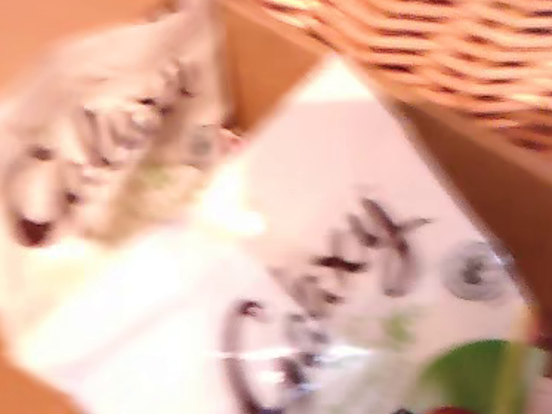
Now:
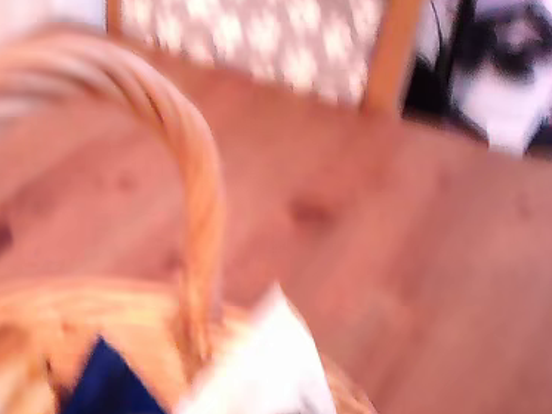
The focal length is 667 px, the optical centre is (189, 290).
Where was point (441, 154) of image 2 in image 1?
out of view
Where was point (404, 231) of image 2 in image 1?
out of view
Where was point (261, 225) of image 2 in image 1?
out of view
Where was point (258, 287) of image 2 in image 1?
out of view
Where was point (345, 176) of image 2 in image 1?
out of view
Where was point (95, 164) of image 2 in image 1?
out of view
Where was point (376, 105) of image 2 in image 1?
out of view
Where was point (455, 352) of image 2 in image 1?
out of view
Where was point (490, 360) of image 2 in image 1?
out of view
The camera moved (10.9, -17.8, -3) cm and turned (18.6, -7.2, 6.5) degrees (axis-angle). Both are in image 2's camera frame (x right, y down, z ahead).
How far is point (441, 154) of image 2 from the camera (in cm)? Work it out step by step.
In image 1: out of view, so can't triangulate
Depth by eye ≈ 51.3 cm
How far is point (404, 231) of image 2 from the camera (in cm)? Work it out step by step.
In image 1: out of view, so can't triangulate
Depth by eye ≈ 45.8 cm
